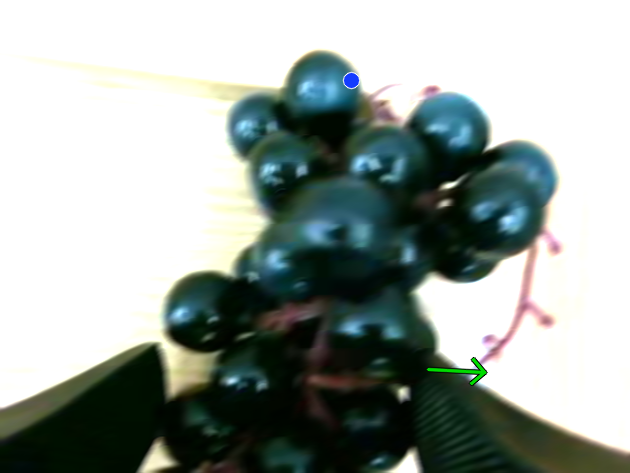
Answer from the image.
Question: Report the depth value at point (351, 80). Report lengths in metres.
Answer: Around 0.106 m.

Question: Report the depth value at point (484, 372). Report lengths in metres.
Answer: Around 0.149 m.

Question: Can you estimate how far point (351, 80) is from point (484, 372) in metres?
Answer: Around 0.109 m.

